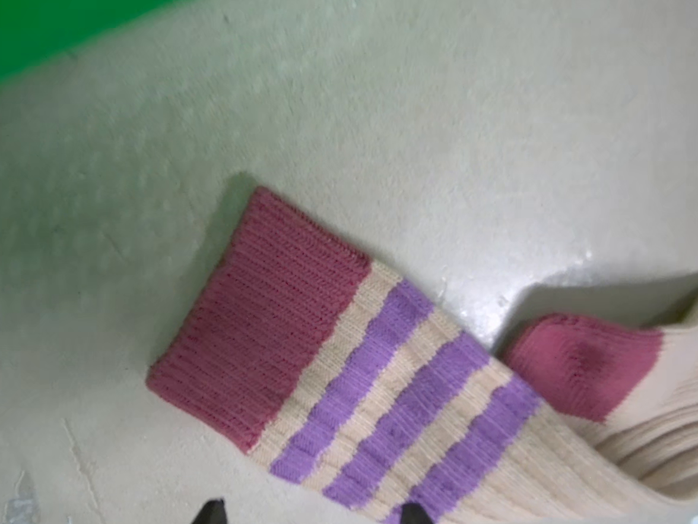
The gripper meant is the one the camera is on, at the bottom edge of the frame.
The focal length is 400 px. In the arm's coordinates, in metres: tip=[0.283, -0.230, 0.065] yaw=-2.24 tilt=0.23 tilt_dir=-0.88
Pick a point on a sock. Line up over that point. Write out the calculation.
Sock: pixel (314, 359)
Going straight down, the gripper lands at: (319, 423)
Offset right in the image: about -0.002 m
Offset up in the image: about 0.022 m
Image right, in the arm's axes = (cos(yaw), sin(yaw)) = (cos(-2.24), sin(-2.24)) = (-0.620, -0.784)
Image up, in the arm's axes = (-sin(yaw), cos(yaw)) = (0.784, -0.620)
Move = offset right * image right + offset up * image up = -0.002 * (-0.620, -0.784) + 0.022 * (0.784, -0.620) = (0.018, -0.012) m
Goal = tip + move = (0.283, -0.230) + (0.018, -0.012) = (0.301, -0.242) m
Length of the move = sqrt(0.018^2 + (-0.012)^2) = 0.022 m
Already lined up (within 0.02 m)? 0.022 >= 0.02, so no
